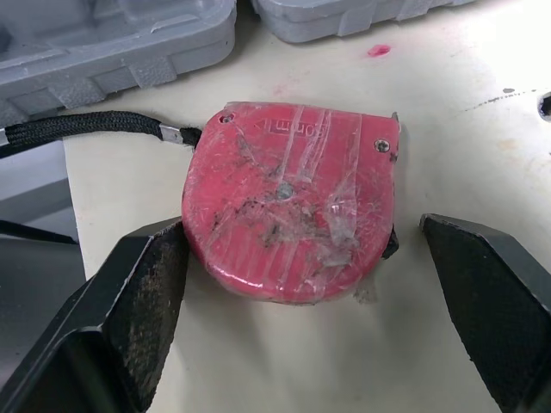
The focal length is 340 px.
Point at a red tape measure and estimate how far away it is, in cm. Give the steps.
Pixel: (289, 202)
Opposite edges: (183, 196), (392, 210)
Apparent size = √((392 - 183)² + (210 - 196)²) = 209 px
Physical size ≈ 5.6 cm
Depth = focal length · physical size / apparent size = 340 · 5.6 / 209 = 9.1 cm
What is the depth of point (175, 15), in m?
0.13
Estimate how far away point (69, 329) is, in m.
0.06
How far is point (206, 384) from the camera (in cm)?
8.9
